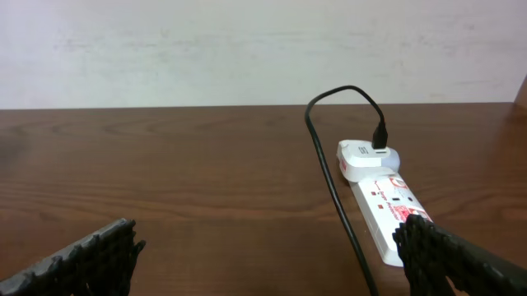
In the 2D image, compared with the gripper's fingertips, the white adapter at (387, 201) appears higher.
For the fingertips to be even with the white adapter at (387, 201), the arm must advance 18.1 centimetres.
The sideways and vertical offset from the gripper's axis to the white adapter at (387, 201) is 14.4 centimetres to the right and 11.2 centimetres down.
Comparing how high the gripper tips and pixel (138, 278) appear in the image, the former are higher.
